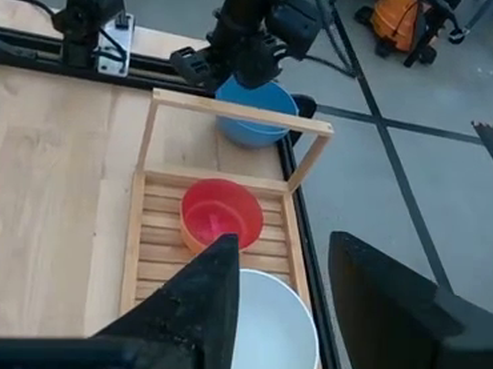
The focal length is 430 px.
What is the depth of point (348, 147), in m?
2.192
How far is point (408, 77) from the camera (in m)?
2.802
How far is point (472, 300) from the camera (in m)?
1.824
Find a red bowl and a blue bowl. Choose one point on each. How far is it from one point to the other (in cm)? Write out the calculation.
Red bowl: at (220, 212), depth ~ 64.3 cm
Blue bowl: at (253, 135), depth ~ 72.9 cm
Difference in the image plane ~ 13.4 cm
Depth difference = 72.9 - 64.3 = 8.6 cm
Straight-line distance = sqrt(difference in the image plane**2 + depth difference**2) = sqrt(13.4**2 + 8.6**2) = 15.9 cm
